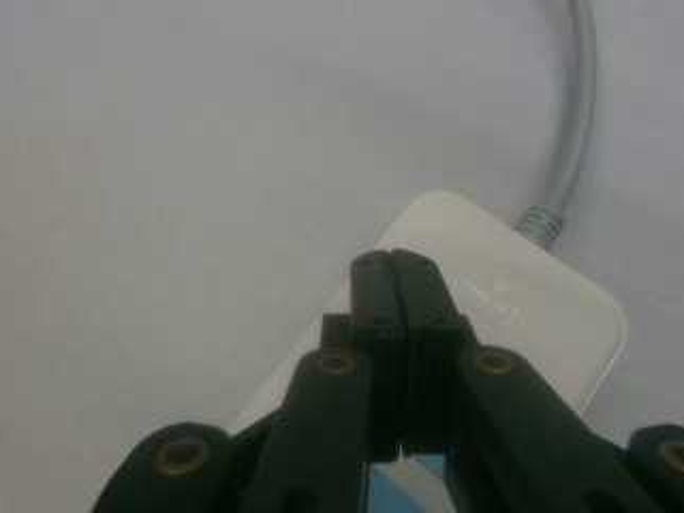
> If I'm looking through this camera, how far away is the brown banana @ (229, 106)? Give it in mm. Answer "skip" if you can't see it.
skip
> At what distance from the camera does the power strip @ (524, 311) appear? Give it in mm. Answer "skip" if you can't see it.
127 millimeters
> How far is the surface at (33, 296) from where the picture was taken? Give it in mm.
171 millimeters
